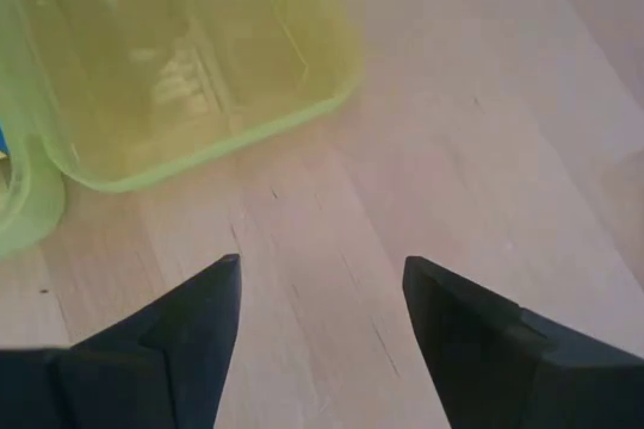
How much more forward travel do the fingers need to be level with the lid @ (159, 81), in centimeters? 10.4
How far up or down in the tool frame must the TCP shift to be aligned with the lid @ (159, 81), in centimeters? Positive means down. -5.0
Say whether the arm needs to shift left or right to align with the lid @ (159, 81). left
